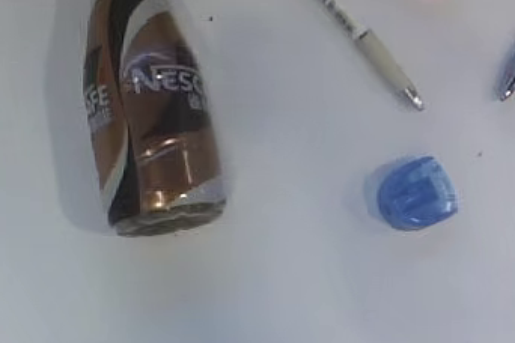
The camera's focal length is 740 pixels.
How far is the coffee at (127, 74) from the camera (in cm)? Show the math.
Actual size ≈ 5.5 cm
Edge pixels: (82, 82), (197, 62)
Size in the image = √((197 - 82)² + (82 - 62)²) = 117 px
Distance from the camera = focal length · actual size / size in the image = 740 · 5.5 / 117 = 34.8 cm
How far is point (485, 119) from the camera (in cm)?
43.5
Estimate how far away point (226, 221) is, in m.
0.392
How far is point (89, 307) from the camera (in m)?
0.370
